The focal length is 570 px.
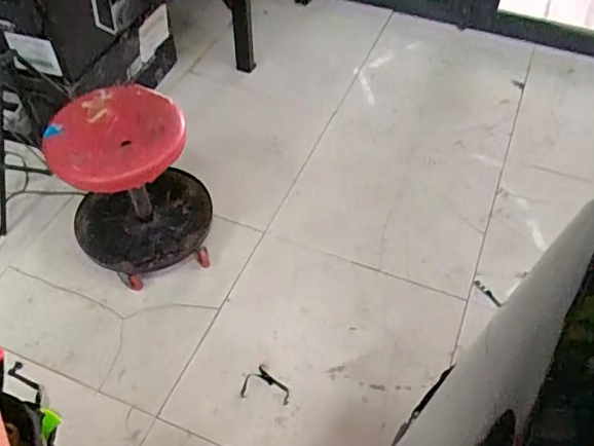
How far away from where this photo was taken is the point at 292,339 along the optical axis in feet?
4.829

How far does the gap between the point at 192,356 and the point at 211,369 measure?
6.4 cm

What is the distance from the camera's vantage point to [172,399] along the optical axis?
1.365m

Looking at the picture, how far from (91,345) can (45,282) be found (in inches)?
9.47

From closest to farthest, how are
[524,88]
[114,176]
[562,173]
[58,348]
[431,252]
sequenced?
[114,176], [58,348], [431,252], [562,173], [524,88]

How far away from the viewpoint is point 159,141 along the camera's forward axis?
4.312 ft

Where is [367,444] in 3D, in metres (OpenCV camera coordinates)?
(0.158, 0.498, 1.290)

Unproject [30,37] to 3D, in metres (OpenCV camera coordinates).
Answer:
(-0.709, -0.493, 1.524)

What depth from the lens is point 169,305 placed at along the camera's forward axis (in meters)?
1.523

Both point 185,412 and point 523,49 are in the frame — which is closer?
point 185,412

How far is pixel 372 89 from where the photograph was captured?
2.161 meters

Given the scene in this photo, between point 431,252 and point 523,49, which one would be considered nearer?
point 431,252

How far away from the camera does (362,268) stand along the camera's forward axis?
5.291 ft

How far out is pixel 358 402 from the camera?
1377 mm

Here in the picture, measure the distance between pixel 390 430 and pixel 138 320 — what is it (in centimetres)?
69.2

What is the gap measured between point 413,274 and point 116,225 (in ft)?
2.729

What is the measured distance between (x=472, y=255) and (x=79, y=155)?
1.080m

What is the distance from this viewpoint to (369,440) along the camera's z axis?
1.300 m

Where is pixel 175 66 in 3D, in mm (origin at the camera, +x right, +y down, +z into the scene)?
(-425, -547, 2001)

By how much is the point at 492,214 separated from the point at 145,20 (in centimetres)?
120.7

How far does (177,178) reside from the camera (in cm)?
170.8

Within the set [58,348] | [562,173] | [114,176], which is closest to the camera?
[114,176]

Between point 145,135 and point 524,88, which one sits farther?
point 524,88
